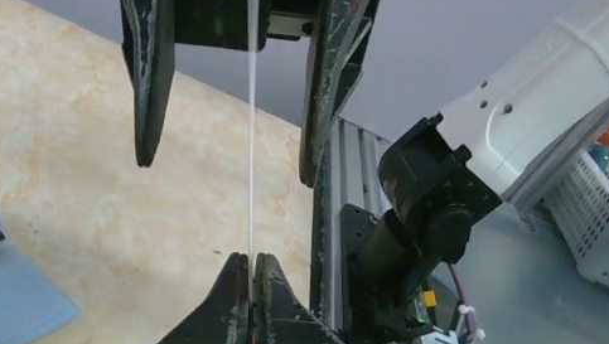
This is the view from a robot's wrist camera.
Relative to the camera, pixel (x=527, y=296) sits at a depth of 24.6 in.
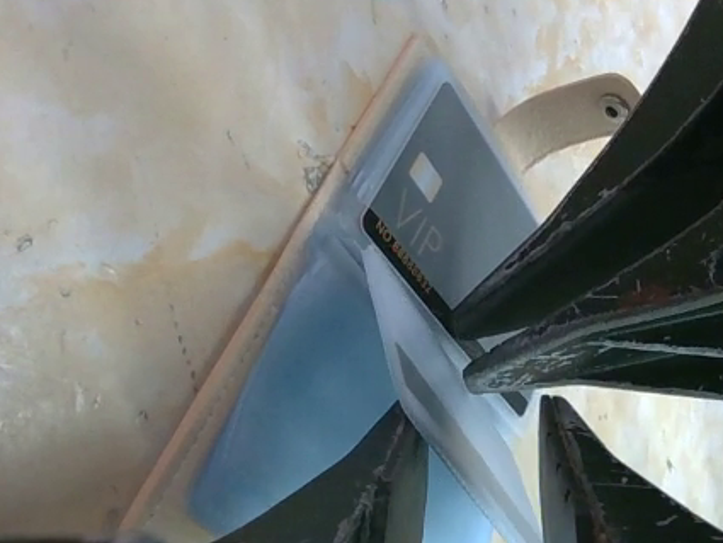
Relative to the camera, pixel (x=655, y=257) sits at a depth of 5.4 in.
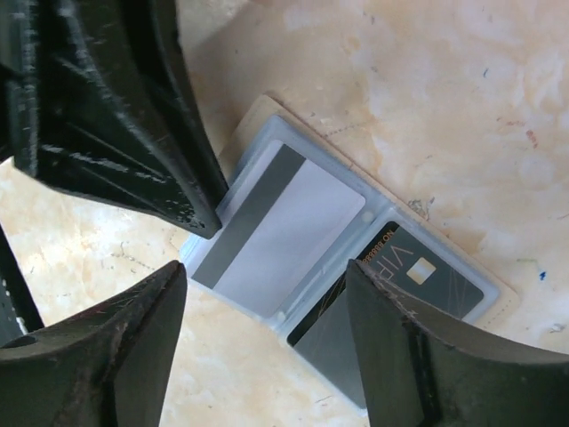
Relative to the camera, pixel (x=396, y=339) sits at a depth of 3.6 in.
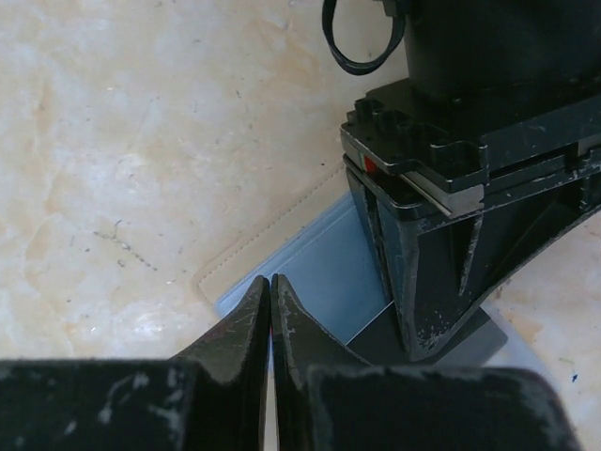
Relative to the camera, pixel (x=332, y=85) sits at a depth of 7.2 in.
